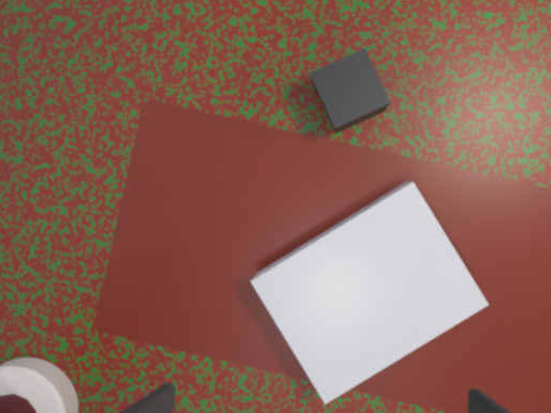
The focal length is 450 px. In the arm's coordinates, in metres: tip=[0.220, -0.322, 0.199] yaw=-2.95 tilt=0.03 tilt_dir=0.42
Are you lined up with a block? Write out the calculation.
Block: pixel (350, 91)
Spot straight below the gripper: (333, 257)
Error right in the image ≈ 0.010 m
Error up in the image ≈ 0.130 m
Image right, in the arm's axes = (cos(yaw), sin(yaw)) = (cos(-2.95), sin(-2.95)) = (-0.982, -0.190)
Image up, in the arm's axes = (-sin(yaw), cos(yaw)) = (0.190, -0.982)
Move = error right × image right + error up × image up = 0.010 × (-0.982, -0.190) + 0.130 × (0.190, -0.982) = (0.015, -0.130) m
Goal = tip + move = (0.220, -0.322) + (0.015, -0.130) = (0.235, -0.452) m
Distance to move = √(0.015² + (-0.130)²) = 0.131 m
Lined up (within 0.02 m)? 0.131 ≥ 0.02, so no
